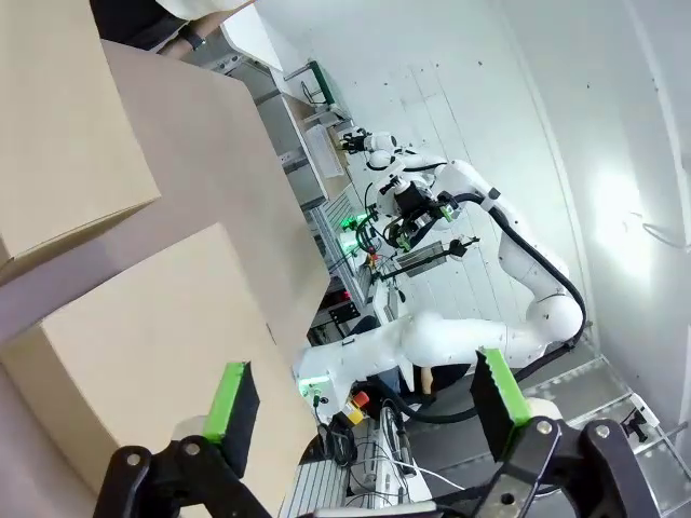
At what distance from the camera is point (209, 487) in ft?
0.26

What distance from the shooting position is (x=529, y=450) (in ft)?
0.27

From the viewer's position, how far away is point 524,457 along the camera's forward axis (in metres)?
0.08

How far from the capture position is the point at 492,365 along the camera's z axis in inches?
5.00
